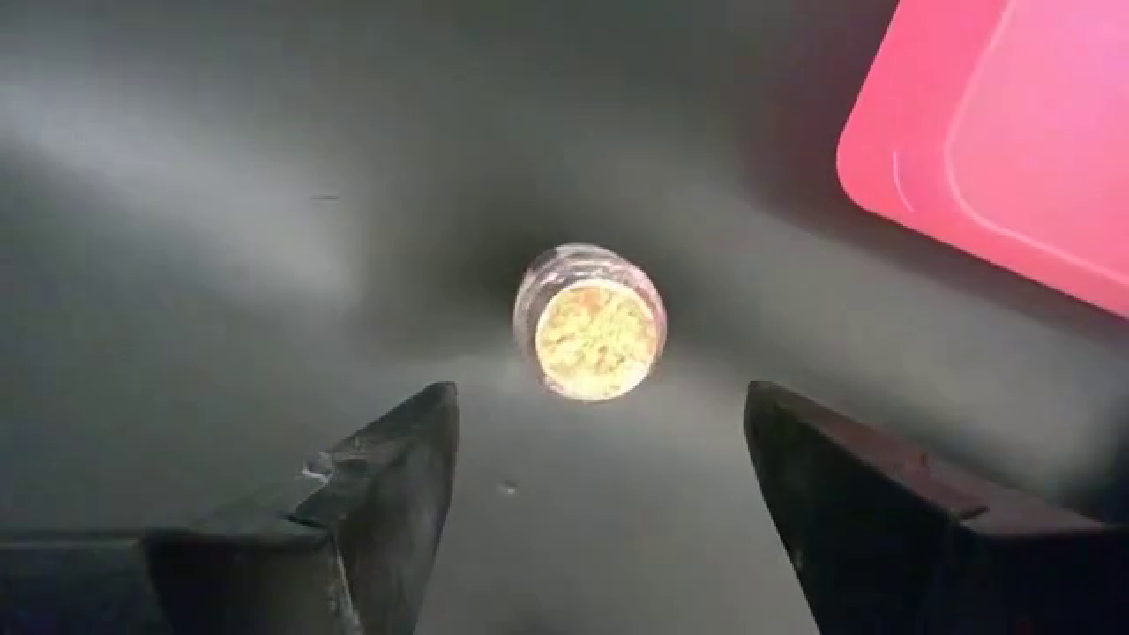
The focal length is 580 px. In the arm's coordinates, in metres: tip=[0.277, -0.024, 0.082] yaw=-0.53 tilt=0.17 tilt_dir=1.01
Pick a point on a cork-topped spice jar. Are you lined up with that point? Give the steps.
Cork-topped spice jar: pixel (590, 314)
Where the gripper would land: (604, 363)
Gap right in the image ≈ -0.004 m
Gap up in the image ≈ 0.013 m
Image right, in the arm's axes = (cos(yaw), sin(yaw)) = (cos(-0.53), sin(-0.53)) = (0.863, -0.506)
Image up, in the arm's axes = (-sin(yaw), cos(yaw)) = (0.506, 0.863)
Move = gap right × image right + gap up × image up = -0.004 × (0.863, -0.506) + 0.013 × (0.506, 0.863) = (0.003, 0.013) m
Target = tip + move = (0.277, -0.024) + (0.003, 0.013) = (0.280, -0.011) m
Distance to move = √(0.003² + 0.013²) = 0.013 m
Lined up (within 0.02 m)? 0.013 < 0.02, so yes
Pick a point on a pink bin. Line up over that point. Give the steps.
Pink bin: pixel (985, 140)
Where the gripper would land: (604, 363)
Gap right in the image ≈ 0.131 m
Gap up in the image ≈ 0.061 m
Image right, in the arm's axes = (cos(yaw), sin(yaw)) = (cos(-0.53), sin(-0.53)) = (0.863, -0.506)
Image up, in the arm's axes = (-sin(yaw), cos(yaw)) = (0.506, 0.863)
Move = gap right × image right + gap up × image up = 0.131 × (0.863, -0.506) + 0.061 × (0.506, 0.863) = (0.144, -0.014) m
Target = tip + move = (0.277, -0.024) + (0.144, -0.014) = (0.421, -0.038) m
Distance to move = √(0.144² + (-0.014)²) = 0.145 m
Lined up to begin with (within 0.02 m)? 0.145 ≥ 0.02, so no
